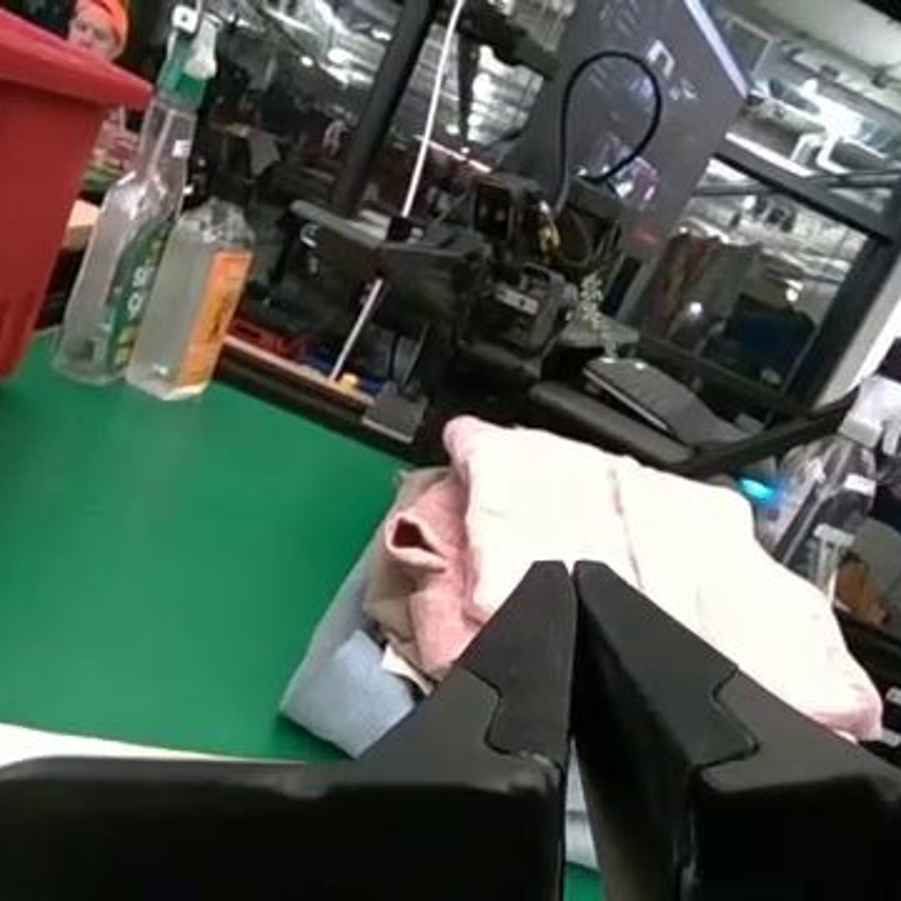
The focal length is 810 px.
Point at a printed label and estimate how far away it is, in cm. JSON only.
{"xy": [226, 279], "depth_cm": 64.3}
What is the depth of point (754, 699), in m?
0.067
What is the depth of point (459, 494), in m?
0.445
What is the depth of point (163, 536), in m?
0.465
